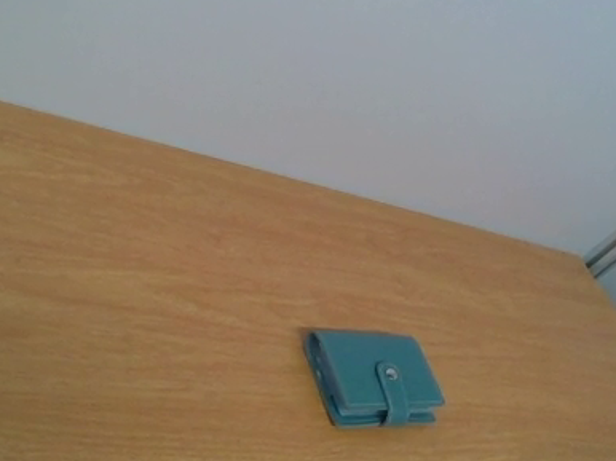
Tell me how far into the scene the surface at 283,441 sits, measured from the camera. Give it in cm. Number only. -> 40.6
how much further is the surface at 530,388 than the surface at 3,5 from the cam
Give it in cm. Number only. -> 16.1
depth of the surface at 270,415
Give it in cm. Number only. -> 41.5
Between the surface at 599,278 and the surface at 356,315, which is at greater depth? -> surface at 599,278
Estimate depth: the surface at 576,418. Give it in cm. Number only. -> 61.5
